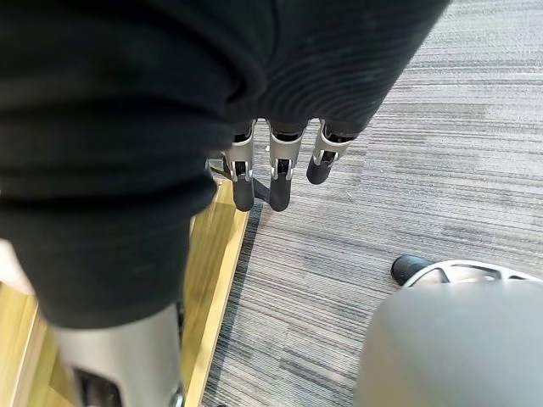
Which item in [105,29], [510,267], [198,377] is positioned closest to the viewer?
[105,29]

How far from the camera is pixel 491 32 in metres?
0.496

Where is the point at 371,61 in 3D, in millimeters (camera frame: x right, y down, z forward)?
(25, -36, 60)

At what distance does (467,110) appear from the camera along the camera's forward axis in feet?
1.621

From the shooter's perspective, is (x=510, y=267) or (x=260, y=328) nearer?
(x=510, y=267)

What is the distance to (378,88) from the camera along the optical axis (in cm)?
7.3

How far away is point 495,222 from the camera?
0.450 meters

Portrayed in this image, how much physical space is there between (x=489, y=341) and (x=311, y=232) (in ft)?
1.551

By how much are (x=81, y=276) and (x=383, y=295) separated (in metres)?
0.555

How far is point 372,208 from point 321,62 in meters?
0.528

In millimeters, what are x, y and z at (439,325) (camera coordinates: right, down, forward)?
(87, 56, 127)

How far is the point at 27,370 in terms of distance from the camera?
0.242 metres

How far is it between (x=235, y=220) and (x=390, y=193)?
33.2 cm

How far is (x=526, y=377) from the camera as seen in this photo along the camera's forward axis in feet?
0.320

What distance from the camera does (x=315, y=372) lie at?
1.764 feet

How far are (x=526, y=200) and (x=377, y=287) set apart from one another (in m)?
0.295

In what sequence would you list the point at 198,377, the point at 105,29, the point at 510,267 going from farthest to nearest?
the point at 198,377 > the point at 510,267 > the point at 105,29

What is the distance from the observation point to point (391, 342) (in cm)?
13.2

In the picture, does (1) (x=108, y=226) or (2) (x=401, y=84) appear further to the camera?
(2) (x=401, y=84)

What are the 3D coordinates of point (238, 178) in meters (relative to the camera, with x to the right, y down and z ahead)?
(-0.014, -0.020, 0.144)

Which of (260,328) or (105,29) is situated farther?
(260,328)

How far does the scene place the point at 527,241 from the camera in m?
0.426

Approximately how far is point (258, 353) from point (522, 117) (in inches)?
27.97
